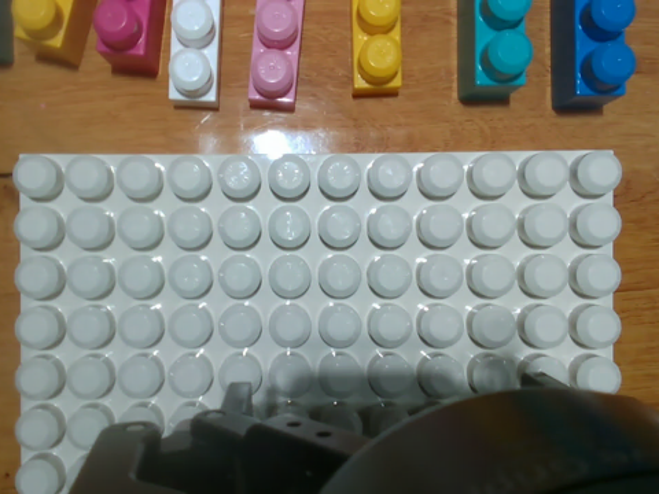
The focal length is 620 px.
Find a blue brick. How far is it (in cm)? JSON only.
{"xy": [592, 54], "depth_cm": 37.6}
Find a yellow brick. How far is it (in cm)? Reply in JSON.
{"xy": [52, 21], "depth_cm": 37.7}
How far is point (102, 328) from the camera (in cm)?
38.7
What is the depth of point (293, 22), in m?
0.389
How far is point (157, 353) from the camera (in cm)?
39.5
